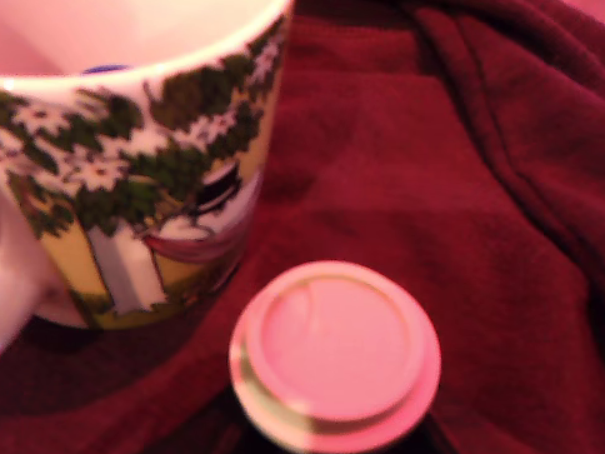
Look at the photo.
Q: From the camera, how far is the cup at pixel x=116, y=155? Report lengths in mm. Just the number.
A: 89
Q: How far are the cup at pixel x=116, y=155 and the spot at x=585, y=201 from each other? Report lengths in mm. Just the number.
A: 143
Q: Camera-to-spot at x=3, y=4 range? Report lengths in mm. Just the number.
A: 133
Q: Give me the range from the camera to the spot at x=284, y=415. Report lengths in mm. Just the number.
A: 90
Q: What depth does the camera see the spot at x=585, y=201 at? Report lengths in mm. Just the number.
A: 173
